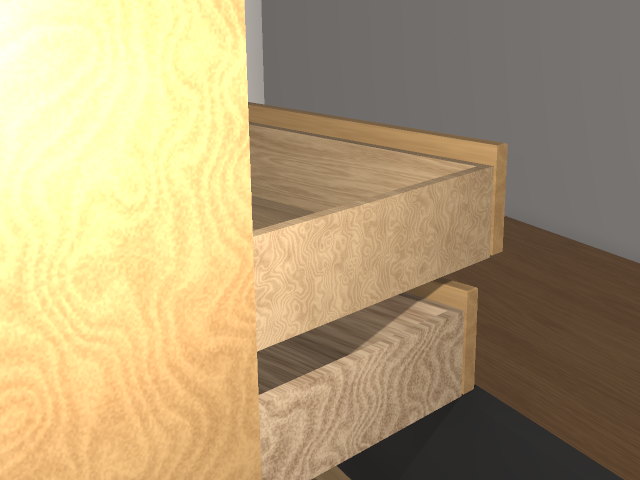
distance camera to point (514,359) (millimetres): 2648
camera depth of point (209,78) (millimetres): 409
range to point (532,321) (millimetres): 2909
point (359,466) depth from viewpoint (millimetres): 810
point (219,219) camera depth (millimetres): 430
d(point (359,466), point (219,219)) (millimetres): 439
